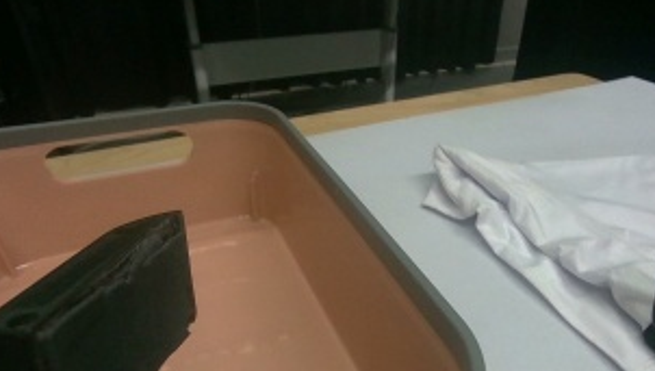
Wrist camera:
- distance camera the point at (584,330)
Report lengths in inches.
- 10.0 inches.
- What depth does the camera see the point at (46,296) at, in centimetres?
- 6.5 centimetres.
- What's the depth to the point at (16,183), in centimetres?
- 29.8 centimetres.
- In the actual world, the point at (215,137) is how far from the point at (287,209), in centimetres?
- 6.8 centimetres.
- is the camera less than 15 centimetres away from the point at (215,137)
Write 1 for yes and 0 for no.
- 0
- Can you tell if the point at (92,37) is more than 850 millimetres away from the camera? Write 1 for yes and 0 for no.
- 1
